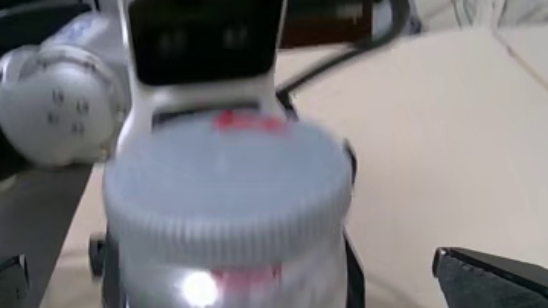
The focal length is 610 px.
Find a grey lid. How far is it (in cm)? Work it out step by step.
Pixel: (265, 189)
Edge pixels: (104, 194), (350, 184)
Span in pixels = sqrt((350 - 104)^2 + (194 - 184)^2) = 246 px
True span ≈ 4.6 cm
Distance = focal length * true span / span in pixels = 610 * 4.6 / 246 = 11.4 cm
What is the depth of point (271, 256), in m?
0.105
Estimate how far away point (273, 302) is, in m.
0.108
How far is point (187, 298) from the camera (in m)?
0.109
